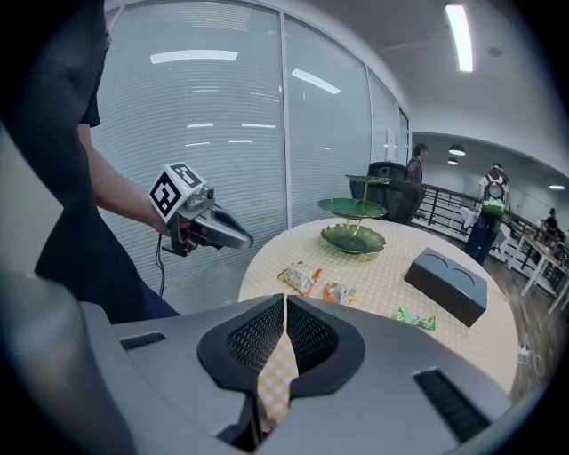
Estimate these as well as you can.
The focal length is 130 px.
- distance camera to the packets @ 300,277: 32.4 centimetres
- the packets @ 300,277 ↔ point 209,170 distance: 64.7 centimetres
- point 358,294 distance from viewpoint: 29.6 centimetres
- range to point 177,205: 16.4 centimetres
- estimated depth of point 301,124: 74.1 centimetres
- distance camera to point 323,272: 38.5 centimetres
